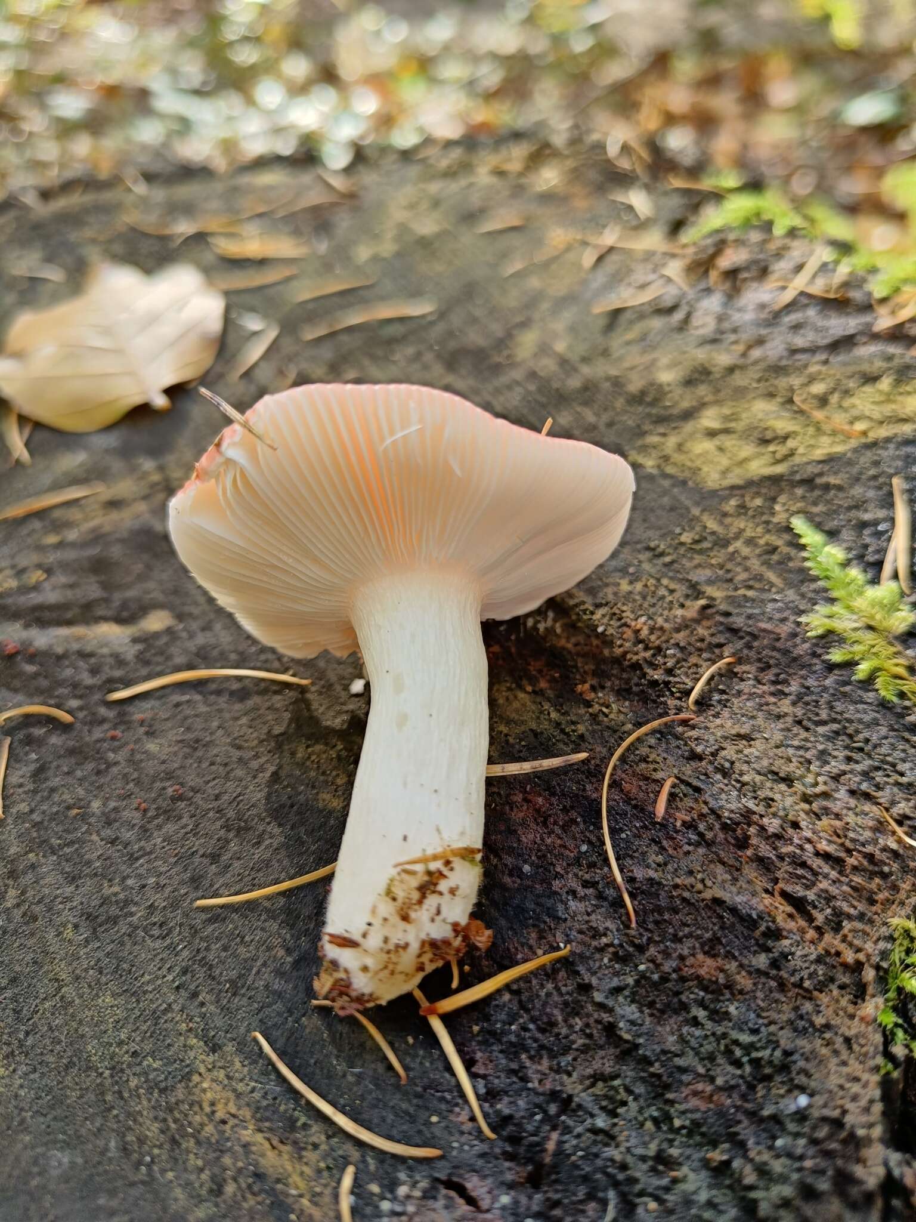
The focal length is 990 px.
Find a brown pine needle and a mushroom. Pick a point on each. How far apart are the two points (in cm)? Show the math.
Brown pine needle: pixel (603, 803), depth ≈ 11.8 cm
Mushroom: pixel (414, 615), depth ≈ 12.2 cm
Difference in the image plane ≈ 3.2 cm
Depth difference = 12.2 − 11.8 = 0.4 cm
Straight-line distance = √(difference in the image plane² + depth difference²) = √(3.2² + 0.4²) = 3.2 cm
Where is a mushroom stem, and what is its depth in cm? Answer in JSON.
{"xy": [412, 787], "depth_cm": 11.3}
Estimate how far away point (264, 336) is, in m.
0.17
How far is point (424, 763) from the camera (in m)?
0.11
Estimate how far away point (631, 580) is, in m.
0.13
